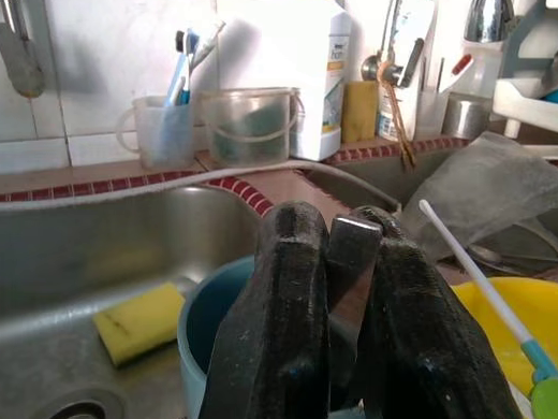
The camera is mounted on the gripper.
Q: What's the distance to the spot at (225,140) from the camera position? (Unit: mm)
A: About 499 mm.
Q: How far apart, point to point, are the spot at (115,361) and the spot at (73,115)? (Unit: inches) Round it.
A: approx 11 in
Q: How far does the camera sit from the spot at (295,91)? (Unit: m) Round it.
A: That's 0.55 m.
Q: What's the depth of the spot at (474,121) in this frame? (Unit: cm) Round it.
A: Somewhere near 73 cm.
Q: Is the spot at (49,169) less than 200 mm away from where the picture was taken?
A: No.
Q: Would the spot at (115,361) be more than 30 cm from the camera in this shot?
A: Yes.
